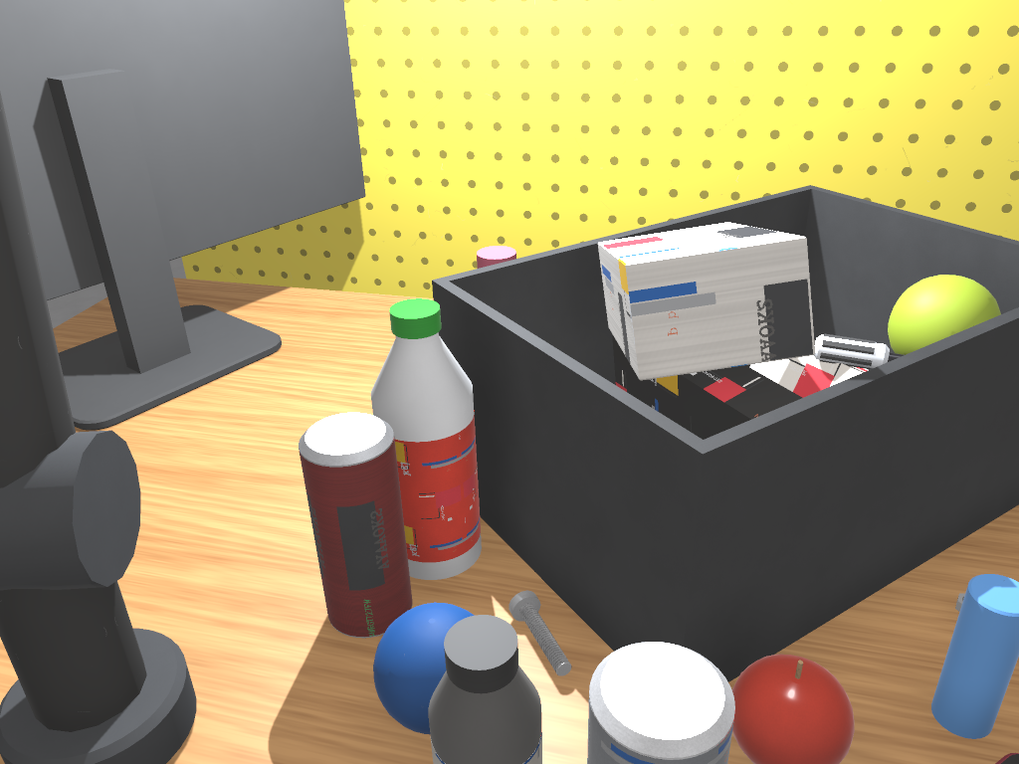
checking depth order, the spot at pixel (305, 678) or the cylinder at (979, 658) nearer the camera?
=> cylinder at (979, 658)
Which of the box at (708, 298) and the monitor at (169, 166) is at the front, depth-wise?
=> box
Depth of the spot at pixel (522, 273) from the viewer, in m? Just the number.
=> 0.601
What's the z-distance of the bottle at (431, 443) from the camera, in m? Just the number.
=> 0.507
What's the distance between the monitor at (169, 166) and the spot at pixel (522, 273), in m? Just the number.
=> 0.410
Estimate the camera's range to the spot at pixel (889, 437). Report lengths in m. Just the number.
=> 0.465
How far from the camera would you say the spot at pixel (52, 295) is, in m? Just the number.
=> 0.750
